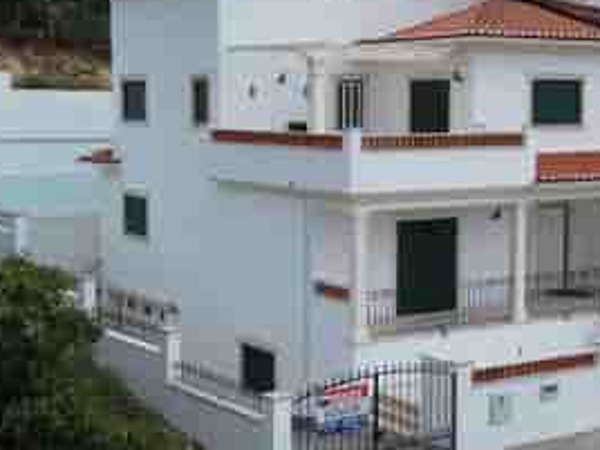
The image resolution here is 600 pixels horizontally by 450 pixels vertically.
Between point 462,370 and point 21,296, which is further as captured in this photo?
point 462,370

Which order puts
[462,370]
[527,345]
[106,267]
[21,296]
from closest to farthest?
[21,296] < [462,370] < [527,345] < [106,267]

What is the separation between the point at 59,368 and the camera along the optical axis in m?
11.8

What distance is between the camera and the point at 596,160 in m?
20.8

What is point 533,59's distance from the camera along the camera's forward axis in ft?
67.5

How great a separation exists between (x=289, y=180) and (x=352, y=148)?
1.54 metres

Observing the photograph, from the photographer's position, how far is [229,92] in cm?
2024

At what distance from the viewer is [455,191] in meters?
17.9

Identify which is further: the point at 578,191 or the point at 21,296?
the point at 578,191

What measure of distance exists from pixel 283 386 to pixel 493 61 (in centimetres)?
691

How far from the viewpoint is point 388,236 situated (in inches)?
747

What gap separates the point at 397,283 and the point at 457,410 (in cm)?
420

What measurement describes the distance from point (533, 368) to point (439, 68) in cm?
674

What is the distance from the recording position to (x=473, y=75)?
19.9m

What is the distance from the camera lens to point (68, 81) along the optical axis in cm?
3485

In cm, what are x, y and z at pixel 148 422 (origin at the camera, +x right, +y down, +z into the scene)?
(-210, 275, 1582)

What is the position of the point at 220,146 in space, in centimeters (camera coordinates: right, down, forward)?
(-138, -137, 1964)

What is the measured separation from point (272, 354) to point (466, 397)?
4500 millimetres

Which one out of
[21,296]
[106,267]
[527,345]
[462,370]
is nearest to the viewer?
[21,296]

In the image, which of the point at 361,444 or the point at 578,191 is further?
the point at 578,191

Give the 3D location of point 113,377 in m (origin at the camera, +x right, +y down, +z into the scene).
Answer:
(-2.81, 2.29, 17.12)

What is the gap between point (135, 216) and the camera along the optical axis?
75.7ft

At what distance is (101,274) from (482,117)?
913 cm
